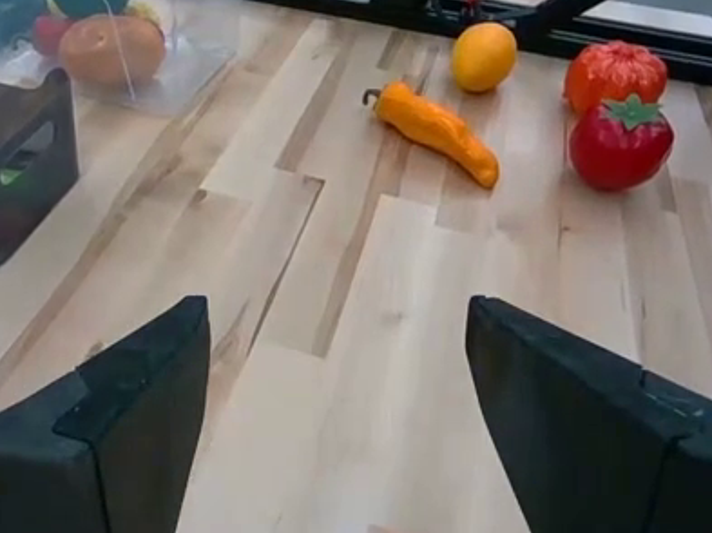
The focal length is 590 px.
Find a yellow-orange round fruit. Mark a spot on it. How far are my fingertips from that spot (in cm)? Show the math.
Where the fingertips would meet: at (342, 320), depth ≈ 11.0 cm
Yellow-orange round fruit: at (482, 49), depth ≈ 52.8 cm
Ahead = object depth - fingertip depth = 52.8 - 11.0 = 41.8 cm
Right of the fingertips ≈ 16.6 cm
Down from the fingertips ≈ -17.0 cm
Distance = sqrt(ahead^2 + right^2 + down^2) = sqrt(41.8^2 + 16.6^2 + (-17.0)^2) = 48.1 cm
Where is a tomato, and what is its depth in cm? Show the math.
Pixel: (622, 133)
Edges: (602, 106), (641, 184)
Size in pixels = sqrt((641 - 602)^2 + (184 - 106)^2) = 87 px
Real size ≈ 6.4 cm
Distance = focal length * real size / size in pixels = 590 * 6.4 / 87 = 43.4 cm
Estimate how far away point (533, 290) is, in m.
0.385
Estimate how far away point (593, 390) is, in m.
0.069
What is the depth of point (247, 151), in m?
0.479
